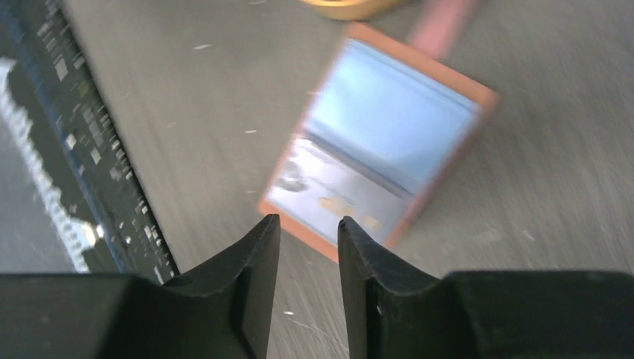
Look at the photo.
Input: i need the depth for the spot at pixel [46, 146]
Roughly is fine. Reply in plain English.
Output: 33 centimeters from the camera.
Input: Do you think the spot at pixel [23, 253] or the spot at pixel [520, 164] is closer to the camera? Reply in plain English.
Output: That's the spot at pixel [520, 164].
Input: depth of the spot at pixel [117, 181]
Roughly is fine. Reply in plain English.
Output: 31 centimeters or so.
